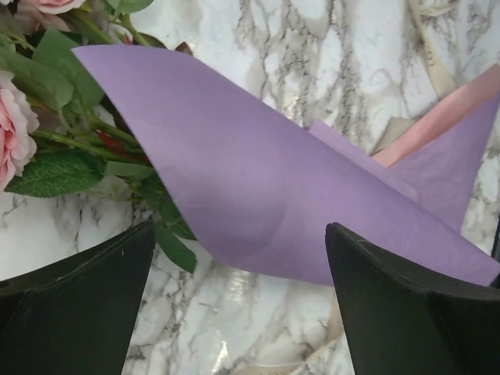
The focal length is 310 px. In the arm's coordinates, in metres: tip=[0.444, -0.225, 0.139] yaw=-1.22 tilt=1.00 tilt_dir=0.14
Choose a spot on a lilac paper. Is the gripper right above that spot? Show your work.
Lilac paper: pixel (258, 187)
Where the gripper would land: (227, 228)
Offset right in the image ≈ 0.015 m
Offset up in the image ≈ 0.023 m
Image right, in the arm's axes = (cos(yaw), sin(yaw)) = (cos(-1.22), sin(-1.22)) = (0.344, -0.939)
Image up, in the arm's axes = (-sin(yaw), cos(yaw)) = (0.939, 0.344)
Move = offset right × image right + offset up × image up = 0.015 × (0.344, -0.939) + 0.023 × (0.939, 0.344) = (0.027, -0.006) m
Target = tip + move = (0.444, -0.225) + (0.027, -0.006) = (0.471, -0.231) m
Distance to move = √(0.027² + (-0.006)²) = 0.028 m
Lined up (within 0.02 m)? 0.028 ≥ 0.02, so no
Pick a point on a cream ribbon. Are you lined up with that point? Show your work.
Cream ribbon: pixel (443, 83)
Where the gripper would land: (227, 228)
Offset right in the image ≈ 0.279 m
Offset up in the image ≈ 0.164 m
Image right, in the arm's axes = (cos(yaw), sin(yaw)) = (cos(-1.22), sin(-1.22)) = (0.344, -0.939)
Image up, in the arm's axes = (-sin(yaw), cos(yaw)) = (0.939, 0.344)
Move = offset right × image right + offset up × image up = 0.279 × (0.344, -0.939) + 0.164 × (0.939, 0.344) = (0.250, -0.206) m
Target = tip + move = (0.444, -0.225) + (0.250, -0.206) = (0.694, -0.431) m
Distance to move = √(0.250² + (-0.206)²) = 0.324 m
Lined up (within 0.02 m)? 0.324 ≥ 0.02, so no
